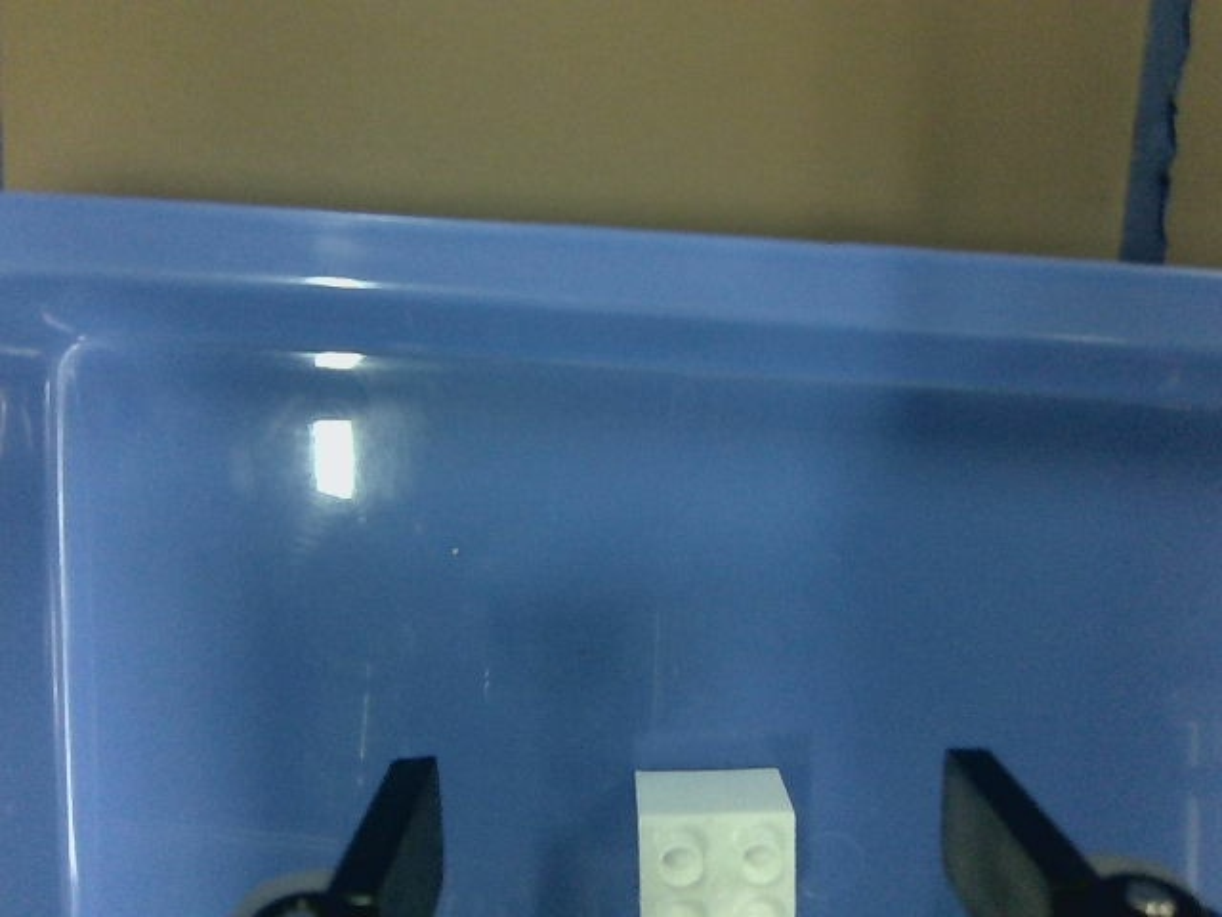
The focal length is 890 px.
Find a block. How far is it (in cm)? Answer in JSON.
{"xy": [715, 830], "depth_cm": 17.5}
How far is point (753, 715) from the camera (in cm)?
19.5
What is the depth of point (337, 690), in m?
0.194
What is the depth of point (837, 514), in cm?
18.9
